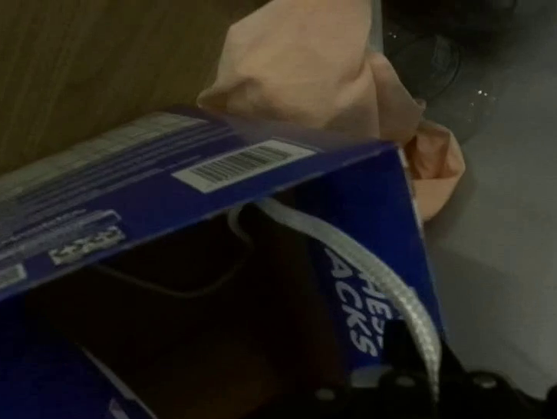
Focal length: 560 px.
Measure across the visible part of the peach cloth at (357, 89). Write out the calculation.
Real size ≈ 17.7 cm
Edge pixels: (232, 26), (456, 140)
Size in pixels = √((456 - 232)² + (140 - 26)²) = 251 px
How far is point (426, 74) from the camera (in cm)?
48.6
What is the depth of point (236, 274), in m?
0.461
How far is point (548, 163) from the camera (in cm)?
40.3
